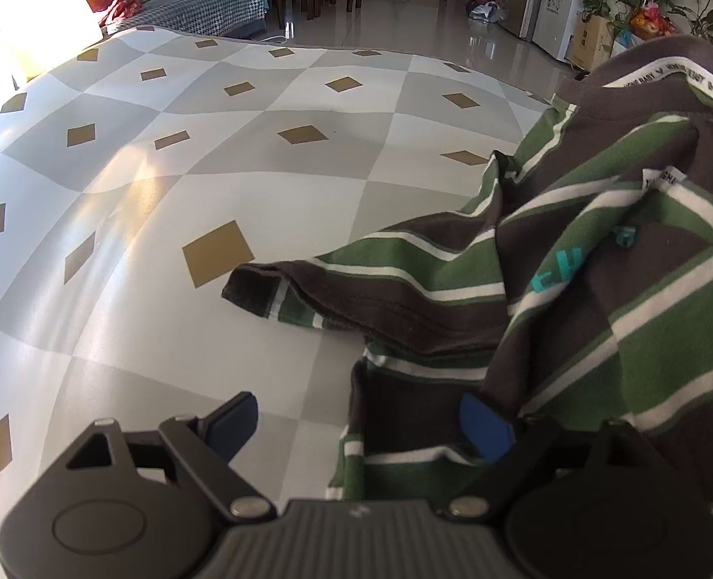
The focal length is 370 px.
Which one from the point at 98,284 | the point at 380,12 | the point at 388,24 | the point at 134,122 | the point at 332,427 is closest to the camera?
the point at 332,427

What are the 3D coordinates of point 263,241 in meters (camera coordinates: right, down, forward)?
(-0.062, -0.032, 0.242)

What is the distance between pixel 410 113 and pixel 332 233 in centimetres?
26.0

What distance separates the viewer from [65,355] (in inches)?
7.78

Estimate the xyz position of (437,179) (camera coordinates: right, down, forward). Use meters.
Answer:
(0.067, -0.092, 0.294)

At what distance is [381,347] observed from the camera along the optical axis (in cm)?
17.9

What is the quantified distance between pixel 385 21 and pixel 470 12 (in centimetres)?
114.1

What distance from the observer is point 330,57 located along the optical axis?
1.925ft

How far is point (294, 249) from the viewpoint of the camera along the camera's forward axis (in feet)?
0.784

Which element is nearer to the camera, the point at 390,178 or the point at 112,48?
the point at 390,178

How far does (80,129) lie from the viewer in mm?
383

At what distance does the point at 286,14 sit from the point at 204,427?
2.652m

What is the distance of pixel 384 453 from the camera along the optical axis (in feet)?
0.466

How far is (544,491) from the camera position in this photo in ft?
0.183

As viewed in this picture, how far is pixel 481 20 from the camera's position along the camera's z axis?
258.5 centimetres

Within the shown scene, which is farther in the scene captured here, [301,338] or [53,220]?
[53,220]

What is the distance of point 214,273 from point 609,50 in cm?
223.7

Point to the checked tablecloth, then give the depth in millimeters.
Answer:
(203,168), 313 millimeters
